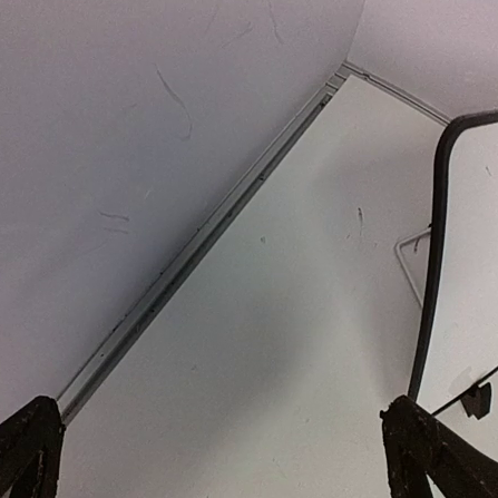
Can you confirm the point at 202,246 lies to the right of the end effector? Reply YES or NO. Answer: NO
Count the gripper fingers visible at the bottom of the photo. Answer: Two
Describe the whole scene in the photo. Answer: The view shows plain, pale surfaces with scuffs and small marks, divided by a long grey strip that runs diagonally. On the right is a pale panel with a thick black edge, next to a thin, bent white bar. Two dark gripper fingers reach in from the bottom corners.
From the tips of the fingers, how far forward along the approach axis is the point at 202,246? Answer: about 219 millimeters
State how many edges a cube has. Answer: 12 edges
